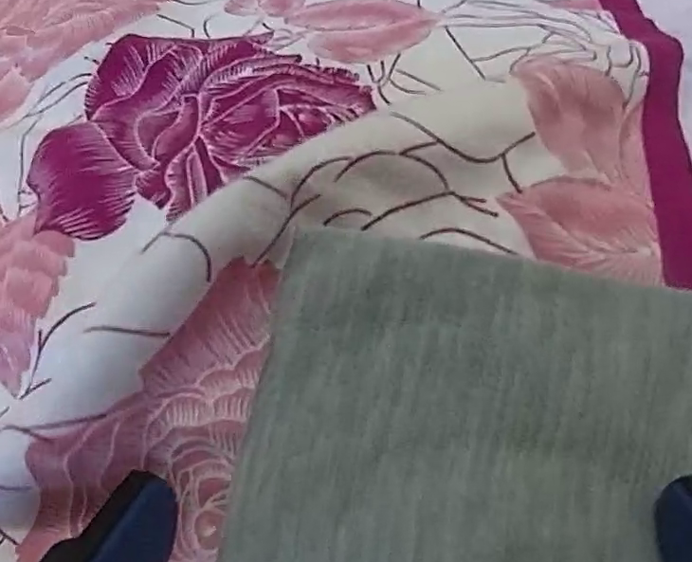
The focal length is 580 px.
Find the bedspread and give the pixel. (Use "missing" if it's out of view.) [212, 65]
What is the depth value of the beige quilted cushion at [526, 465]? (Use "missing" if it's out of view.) missing
